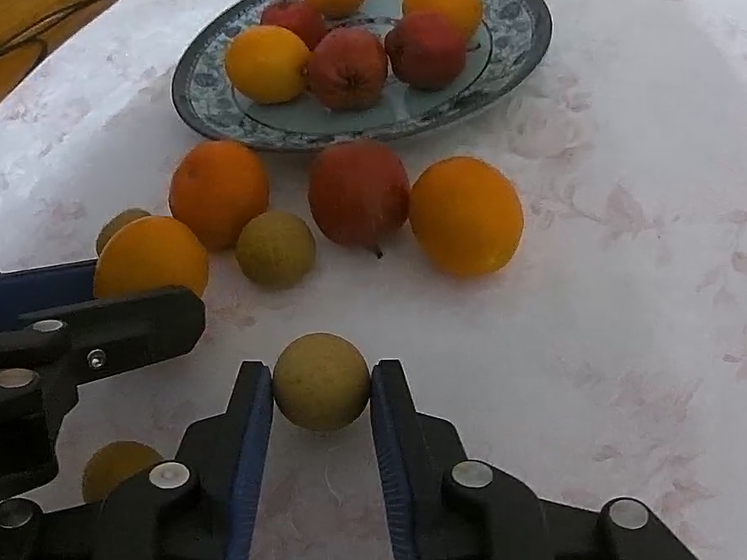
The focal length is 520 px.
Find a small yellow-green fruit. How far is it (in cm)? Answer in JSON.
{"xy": [320, 381], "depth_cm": 11.4}
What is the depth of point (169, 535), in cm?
6.5
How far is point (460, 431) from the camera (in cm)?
12.2
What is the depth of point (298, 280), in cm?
16.4
